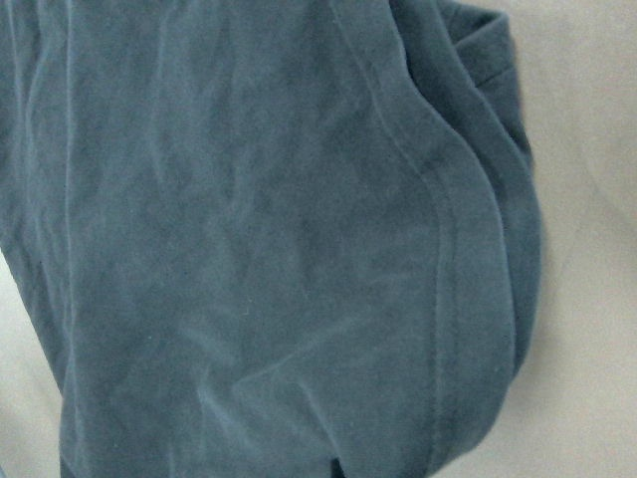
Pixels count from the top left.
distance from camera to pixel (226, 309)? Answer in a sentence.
Seen from the camera, pixel (226, 309) lies at a depth of 23.5 cm.
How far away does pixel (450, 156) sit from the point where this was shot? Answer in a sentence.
From the viewpoint of this photo, pixel (450, 156) is 16.2 cm away.
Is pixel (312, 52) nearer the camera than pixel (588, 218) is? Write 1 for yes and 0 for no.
0
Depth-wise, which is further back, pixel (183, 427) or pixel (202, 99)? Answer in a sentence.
In this photo, of pixel (183, 427) and pixel (202, 99), the more distant one is pixel (183, 427).
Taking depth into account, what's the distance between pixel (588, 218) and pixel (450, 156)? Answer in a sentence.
In the real scene, pixel (588, 218) and pixel (450, 156) are separated by 4.9 cm, point to point.
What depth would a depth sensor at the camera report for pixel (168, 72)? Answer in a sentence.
Pixel (168, 72) has a depth from the camera of 22.6 cm.
